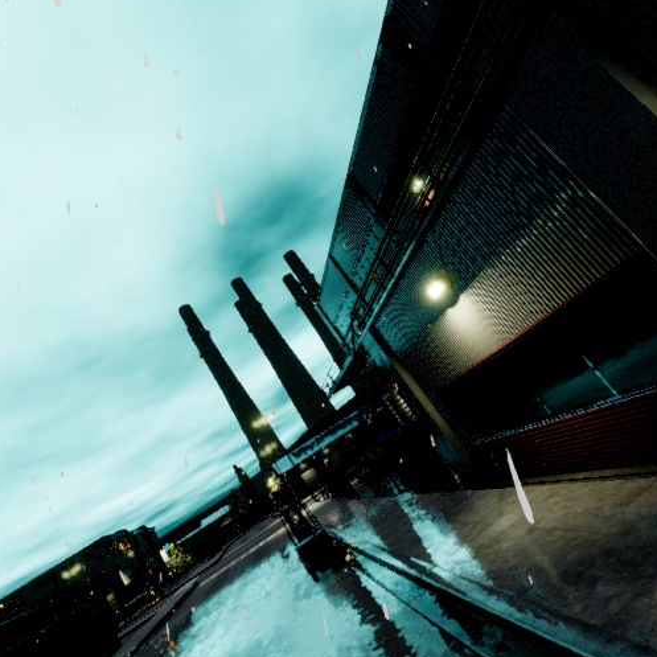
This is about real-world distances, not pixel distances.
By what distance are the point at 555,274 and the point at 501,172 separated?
5.26 feet

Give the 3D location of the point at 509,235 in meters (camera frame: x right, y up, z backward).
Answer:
(2.65, 1.33, -6.69)

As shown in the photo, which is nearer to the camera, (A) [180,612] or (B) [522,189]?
(B) [522,189]

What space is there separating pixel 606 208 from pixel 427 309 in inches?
171

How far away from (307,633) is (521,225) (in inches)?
343

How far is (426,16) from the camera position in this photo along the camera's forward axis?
16.1m

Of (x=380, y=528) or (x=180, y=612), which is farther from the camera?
(x=180, y=612)

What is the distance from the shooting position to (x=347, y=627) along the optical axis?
296 inches

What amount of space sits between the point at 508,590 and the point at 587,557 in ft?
3.20

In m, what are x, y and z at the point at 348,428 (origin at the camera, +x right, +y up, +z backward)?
(3.20, -17.54, -71.94)

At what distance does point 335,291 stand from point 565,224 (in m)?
28.8

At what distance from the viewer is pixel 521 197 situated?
20.4 feet

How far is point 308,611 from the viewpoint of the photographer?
980 cm

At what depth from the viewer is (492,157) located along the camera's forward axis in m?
6.32

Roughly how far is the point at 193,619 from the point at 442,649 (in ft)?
64.6

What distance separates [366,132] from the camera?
857 inches

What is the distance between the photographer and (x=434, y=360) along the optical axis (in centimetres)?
1020

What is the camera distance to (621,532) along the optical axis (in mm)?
4903

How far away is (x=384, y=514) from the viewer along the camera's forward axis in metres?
14.2

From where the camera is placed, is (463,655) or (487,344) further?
(487,344)

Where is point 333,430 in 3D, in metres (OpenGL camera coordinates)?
(0.74, -18.50, -74.72)

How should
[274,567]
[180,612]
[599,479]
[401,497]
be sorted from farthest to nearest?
[180,612], [274,567], [401,497], [599,479]

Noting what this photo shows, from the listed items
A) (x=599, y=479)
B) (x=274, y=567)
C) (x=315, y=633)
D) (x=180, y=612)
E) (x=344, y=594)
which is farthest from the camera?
(x=180, y=612)
